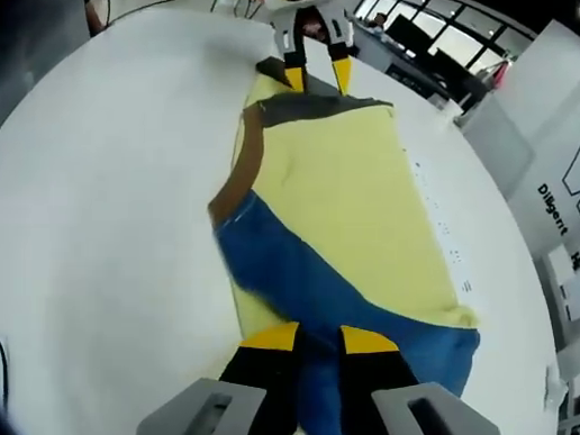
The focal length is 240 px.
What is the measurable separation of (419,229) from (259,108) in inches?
8.64

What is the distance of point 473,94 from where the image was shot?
5.285ft

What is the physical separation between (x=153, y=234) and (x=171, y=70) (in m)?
0.23

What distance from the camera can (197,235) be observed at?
14.7 centimetres

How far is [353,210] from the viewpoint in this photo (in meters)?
0.21

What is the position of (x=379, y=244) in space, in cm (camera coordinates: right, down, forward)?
(7.7, 2.4, 19.5)

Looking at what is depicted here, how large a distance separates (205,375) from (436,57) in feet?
13.19

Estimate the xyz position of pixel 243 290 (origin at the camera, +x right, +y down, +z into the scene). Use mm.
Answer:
(-29, 44, 138)

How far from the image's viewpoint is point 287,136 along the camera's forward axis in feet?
0.76

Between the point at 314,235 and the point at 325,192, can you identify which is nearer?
the point at 314,235

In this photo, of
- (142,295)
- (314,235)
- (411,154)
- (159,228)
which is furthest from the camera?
(411,154)

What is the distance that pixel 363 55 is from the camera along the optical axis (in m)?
1.93

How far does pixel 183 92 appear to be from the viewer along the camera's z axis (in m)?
0.22

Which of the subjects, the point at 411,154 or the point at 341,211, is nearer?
the point at 341,211

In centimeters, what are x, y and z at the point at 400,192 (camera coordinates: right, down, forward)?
(12.7, -2.9, 25.4)

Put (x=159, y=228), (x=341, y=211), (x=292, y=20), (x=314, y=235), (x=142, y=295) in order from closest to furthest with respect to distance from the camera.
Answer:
1. (x=142, y=295)
2. (x=159, y=228)
3. (x=314, y=235)
4. (x=341, y=211)
5. (x=292, y=20)

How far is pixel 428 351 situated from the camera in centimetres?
13.1

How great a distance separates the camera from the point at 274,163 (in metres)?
0.20

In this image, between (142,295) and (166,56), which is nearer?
(142,295)

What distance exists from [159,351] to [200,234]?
0.08 metres

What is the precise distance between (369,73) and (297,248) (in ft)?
2.05

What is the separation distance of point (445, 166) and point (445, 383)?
42.0 centimetres

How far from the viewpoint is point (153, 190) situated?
0.490ft
